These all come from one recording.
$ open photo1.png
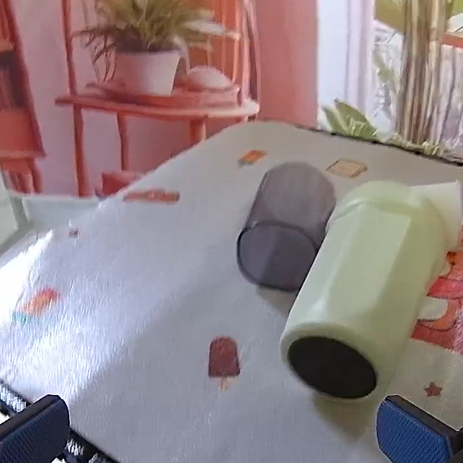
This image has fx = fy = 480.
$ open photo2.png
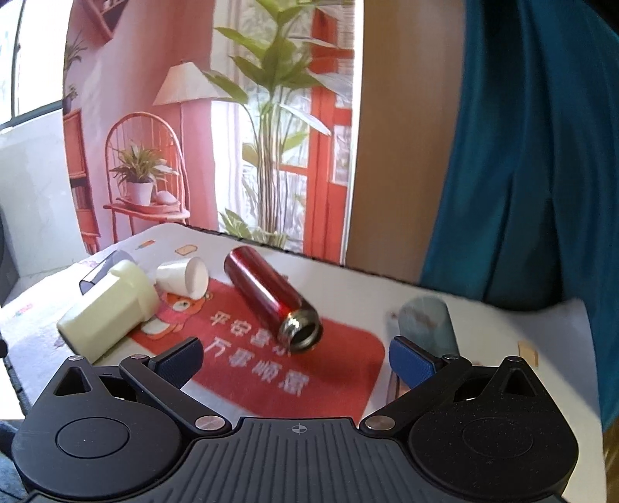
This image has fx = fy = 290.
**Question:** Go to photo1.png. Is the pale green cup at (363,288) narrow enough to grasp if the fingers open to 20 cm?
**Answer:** Yes.

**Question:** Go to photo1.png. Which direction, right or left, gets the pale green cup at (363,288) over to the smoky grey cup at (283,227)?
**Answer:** left

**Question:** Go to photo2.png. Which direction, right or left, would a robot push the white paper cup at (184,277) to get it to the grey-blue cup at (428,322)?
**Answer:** right

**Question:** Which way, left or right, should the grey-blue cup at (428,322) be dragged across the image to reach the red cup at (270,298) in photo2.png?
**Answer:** left

